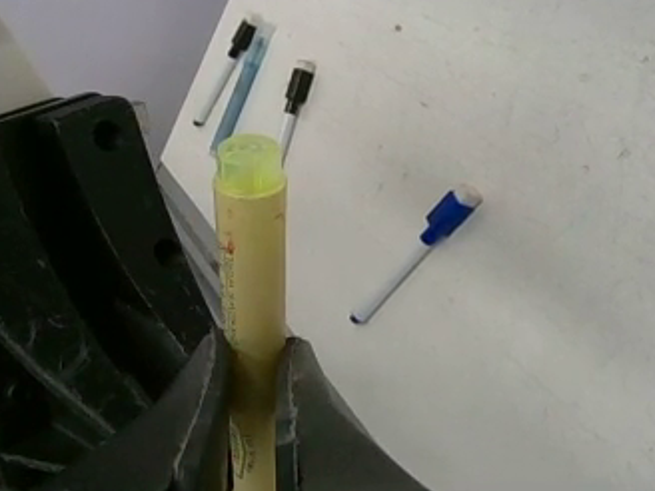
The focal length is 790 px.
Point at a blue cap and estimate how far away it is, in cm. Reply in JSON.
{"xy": [462, 198], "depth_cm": 42.0}
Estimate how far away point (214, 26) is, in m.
0.78
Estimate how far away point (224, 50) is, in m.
0.69
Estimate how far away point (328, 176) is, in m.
0.54
